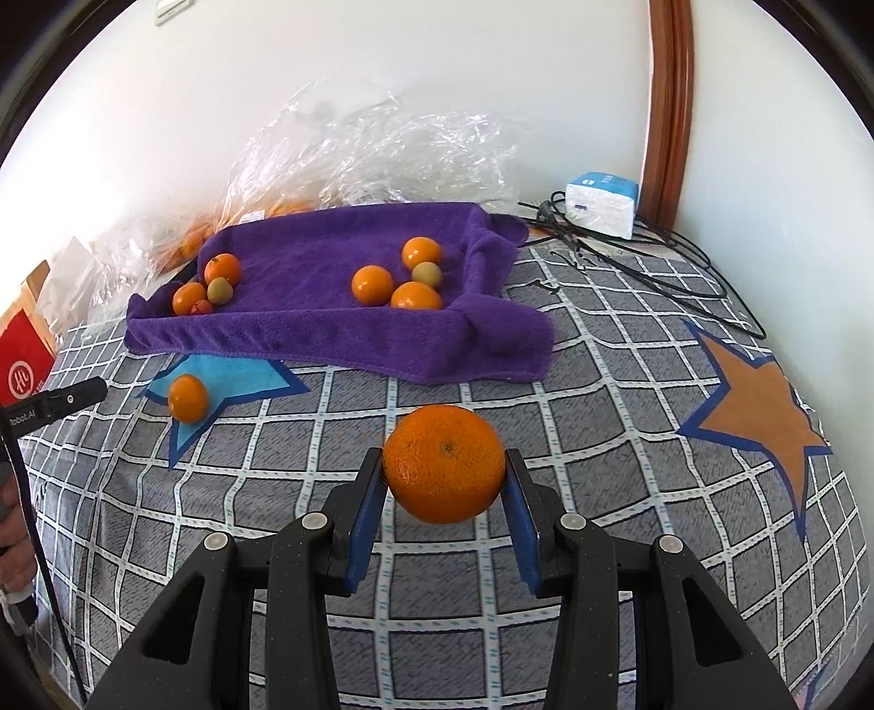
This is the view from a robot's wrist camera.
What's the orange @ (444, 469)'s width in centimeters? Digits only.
3.8
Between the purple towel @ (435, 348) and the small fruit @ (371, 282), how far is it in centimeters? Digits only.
8.8
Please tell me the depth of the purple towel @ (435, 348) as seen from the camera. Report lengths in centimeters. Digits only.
18.8
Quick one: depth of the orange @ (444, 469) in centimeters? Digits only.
9.8
